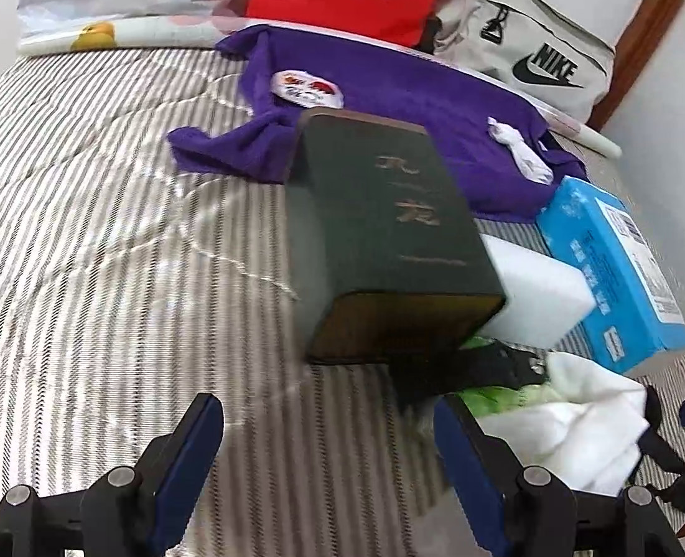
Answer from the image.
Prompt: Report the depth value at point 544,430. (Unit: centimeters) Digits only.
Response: 13.3

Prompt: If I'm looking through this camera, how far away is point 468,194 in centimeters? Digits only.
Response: 26.0

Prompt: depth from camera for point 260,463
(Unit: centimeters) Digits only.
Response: 14.1

